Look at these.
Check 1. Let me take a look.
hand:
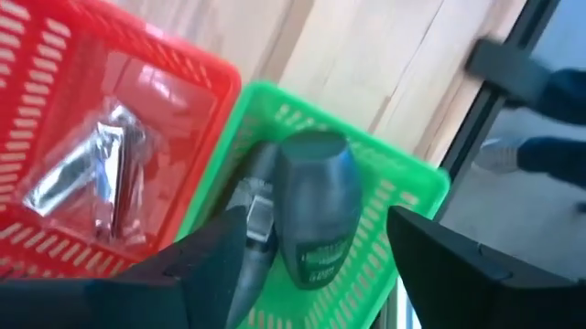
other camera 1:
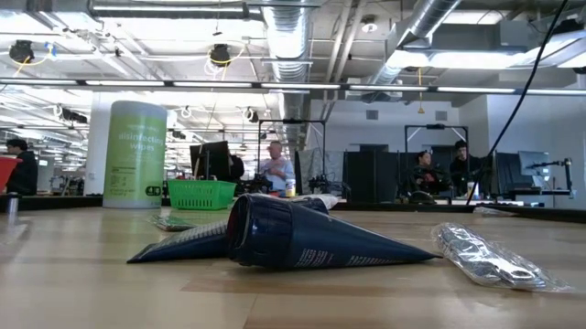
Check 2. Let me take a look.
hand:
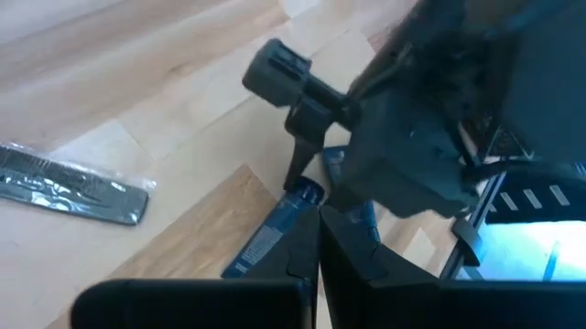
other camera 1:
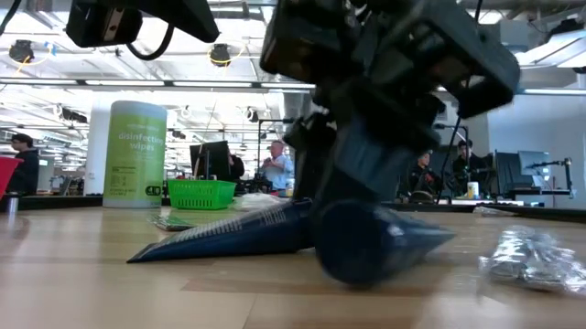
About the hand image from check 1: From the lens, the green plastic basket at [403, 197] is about 16.2 centimeters away.
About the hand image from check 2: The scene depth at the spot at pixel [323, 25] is 33.4 centimeters.
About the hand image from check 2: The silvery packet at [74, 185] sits 19.6 centimeters from the camera.
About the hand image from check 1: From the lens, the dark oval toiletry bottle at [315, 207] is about 14.0 centimeters away.
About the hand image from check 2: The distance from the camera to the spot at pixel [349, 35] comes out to 35.0 centimeters.
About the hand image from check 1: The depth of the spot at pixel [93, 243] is 18.8 centimeters.
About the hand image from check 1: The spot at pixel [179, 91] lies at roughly 18.1 centimeters from the camera.
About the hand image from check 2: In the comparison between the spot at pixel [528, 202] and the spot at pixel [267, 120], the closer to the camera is the spot at pixel [267, 120].
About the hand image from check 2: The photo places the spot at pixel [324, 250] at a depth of 8.8 centimeters.
